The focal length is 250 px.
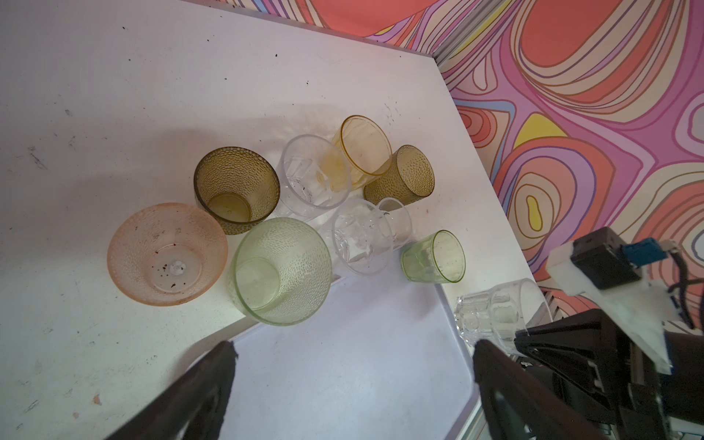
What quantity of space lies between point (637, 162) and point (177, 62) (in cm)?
84.0

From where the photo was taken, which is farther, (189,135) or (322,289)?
(189,135)

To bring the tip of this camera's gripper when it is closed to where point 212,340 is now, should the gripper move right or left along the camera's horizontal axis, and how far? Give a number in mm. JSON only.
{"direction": "left", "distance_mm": 141}

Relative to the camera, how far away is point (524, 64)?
0.622 metres

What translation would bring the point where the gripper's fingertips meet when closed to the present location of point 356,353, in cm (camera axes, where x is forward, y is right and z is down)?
(22.9, 0.4, 11.8)

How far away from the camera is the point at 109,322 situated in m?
0.211

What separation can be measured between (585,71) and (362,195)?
0.577 metres

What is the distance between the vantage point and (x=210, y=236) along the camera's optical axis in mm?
225

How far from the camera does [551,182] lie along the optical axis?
24.79 inches

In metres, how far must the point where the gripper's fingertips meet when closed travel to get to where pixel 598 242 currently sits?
0.200

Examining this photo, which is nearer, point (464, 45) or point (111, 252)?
point (111, 252)

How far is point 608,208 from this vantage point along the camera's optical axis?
55.9cm

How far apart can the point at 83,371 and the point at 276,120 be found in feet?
1.037

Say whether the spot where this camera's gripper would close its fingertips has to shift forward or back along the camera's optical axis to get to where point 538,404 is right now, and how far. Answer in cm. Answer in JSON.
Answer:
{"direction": "back", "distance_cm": 3.1}

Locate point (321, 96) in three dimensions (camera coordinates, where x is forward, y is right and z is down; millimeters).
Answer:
(428, -57, -194)

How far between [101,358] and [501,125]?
861mm

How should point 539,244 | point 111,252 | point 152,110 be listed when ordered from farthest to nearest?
point 539,244 > point 152,110 > point 111,252

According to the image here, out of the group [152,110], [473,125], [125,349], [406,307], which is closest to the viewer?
[125,349]

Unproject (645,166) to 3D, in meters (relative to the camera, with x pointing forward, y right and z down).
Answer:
(0.504, 0.597, -0.095)

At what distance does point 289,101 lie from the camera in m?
0.387

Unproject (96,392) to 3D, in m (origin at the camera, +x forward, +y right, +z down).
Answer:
(0.196, -0.205, 0.131)

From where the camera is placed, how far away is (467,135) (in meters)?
0.691

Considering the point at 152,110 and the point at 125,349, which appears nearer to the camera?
the point at 125,349

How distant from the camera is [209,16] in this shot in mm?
353

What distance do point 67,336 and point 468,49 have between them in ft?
3.069

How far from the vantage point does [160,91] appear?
0.288 meters

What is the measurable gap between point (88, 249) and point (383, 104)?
493 millimetres
